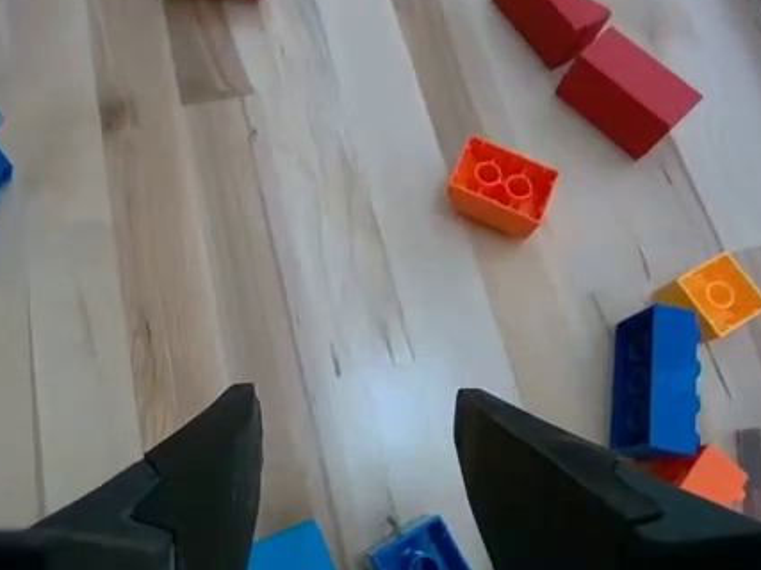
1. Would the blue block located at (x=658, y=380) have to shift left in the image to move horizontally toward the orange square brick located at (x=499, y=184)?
Yes
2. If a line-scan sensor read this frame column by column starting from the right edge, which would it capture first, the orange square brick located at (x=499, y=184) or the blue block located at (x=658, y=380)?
The blue block
